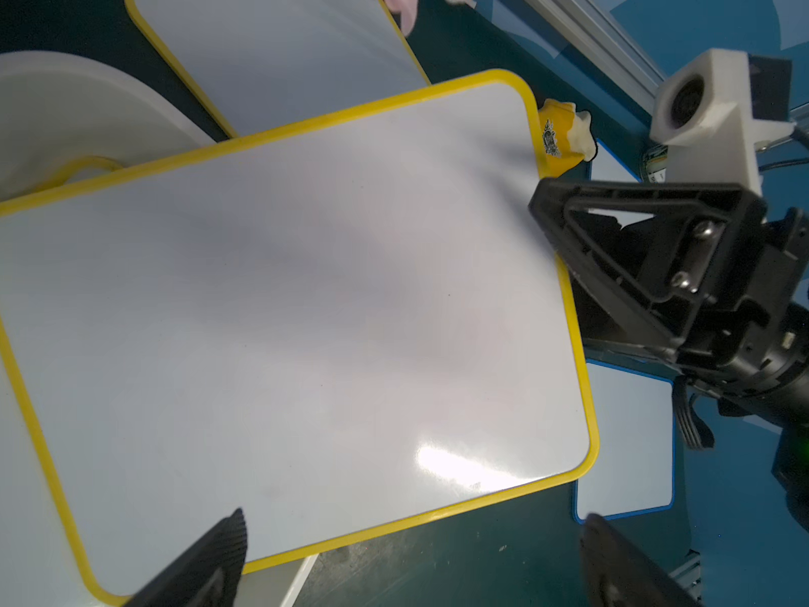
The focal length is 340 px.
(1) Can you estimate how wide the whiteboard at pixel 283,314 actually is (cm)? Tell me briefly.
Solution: Side to side, the width of the whiteboard at pixel 283,314 is about 28.0 centimetres.
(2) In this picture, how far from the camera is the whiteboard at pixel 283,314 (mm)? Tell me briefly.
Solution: In this image, the depth of the whiteboard at pixel 283,314 is roughly 176 millimetres.
